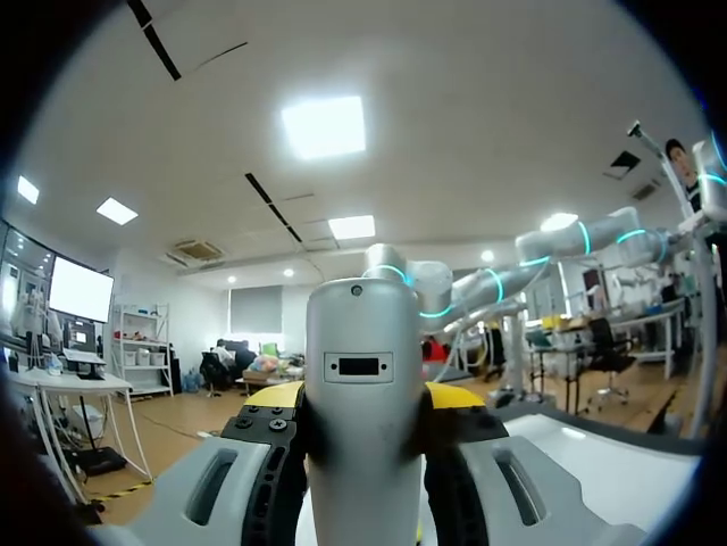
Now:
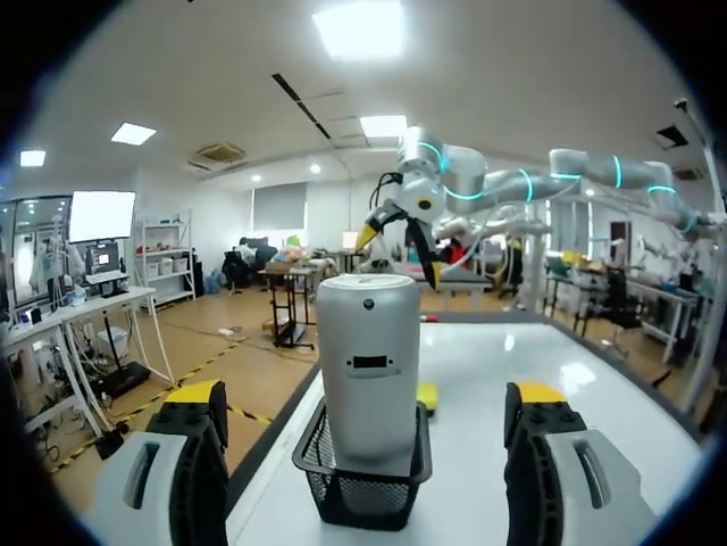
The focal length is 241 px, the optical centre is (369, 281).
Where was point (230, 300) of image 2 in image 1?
[208, 402]
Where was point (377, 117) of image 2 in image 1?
[345, 219]
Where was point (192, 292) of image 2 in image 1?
[170, 389]
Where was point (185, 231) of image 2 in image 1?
[163, 325]
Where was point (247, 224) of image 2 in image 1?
[224, 326]
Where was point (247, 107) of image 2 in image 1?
[222, 206]
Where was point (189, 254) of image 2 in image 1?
[166, 349]
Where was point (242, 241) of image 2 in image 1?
[219, 343]
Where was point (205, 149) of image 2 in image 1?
[182, 243]
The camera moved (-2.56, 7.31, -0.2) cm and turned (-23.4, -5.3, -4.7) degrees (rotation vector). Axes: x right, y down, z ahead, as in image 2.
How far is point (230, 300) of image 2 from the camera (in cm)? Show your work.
In image 1: (208, 402)
Lens distortion: too large to triangulate
Estimated depth ~ 377.0 cm
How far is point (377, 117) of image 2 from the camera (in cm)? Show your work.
In image 1: (345, 219)
Lens distortion: too large to triangulate
Estimated depth ~ 252.1 cm
